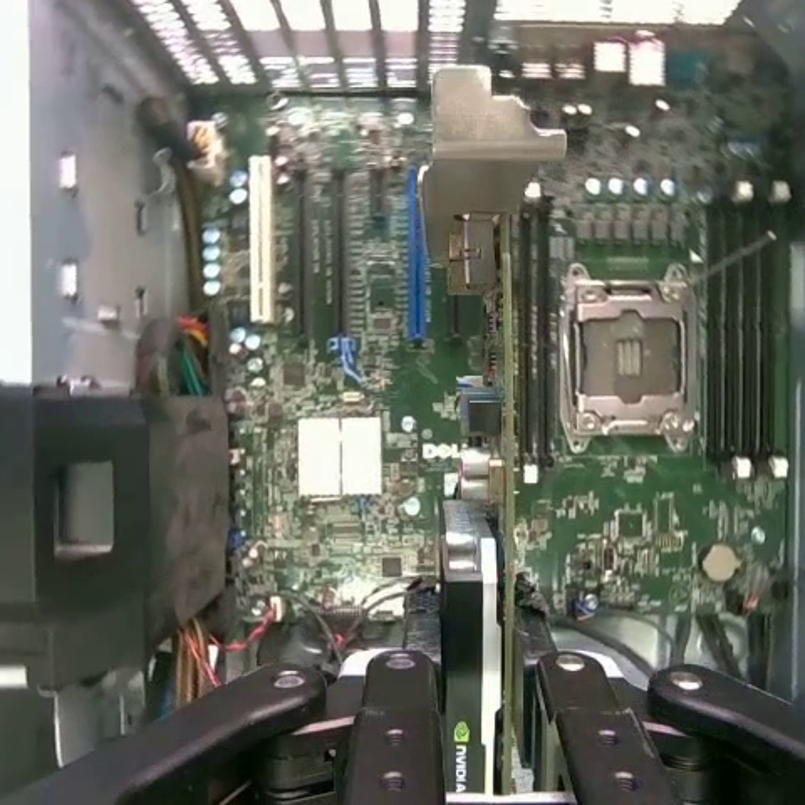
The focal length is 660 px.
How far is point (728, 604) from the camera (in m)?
0.366
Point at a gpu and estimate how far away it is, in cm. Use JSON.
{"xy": [475, 579], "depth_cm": 13.2}
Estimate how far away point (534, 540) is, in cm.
36.5
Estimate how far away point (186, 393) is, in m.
0.319
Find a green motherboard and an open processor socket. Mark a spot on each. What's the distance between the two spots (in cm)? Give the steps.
Green motherboard: pixel (351, 455), depth ≈ 35.3 cm
Open processor socket: pixel (631, 353), depth ≈ 36.1 cm
Offset in the image plane ≈ 16.2 cm
Depth offset = 36.1 - 35.3 = 0.8 cm
Straight-line distance = √(offset in the image plane² + depth offset²) = √(16.2² + 0.8²) = 16.2 cm
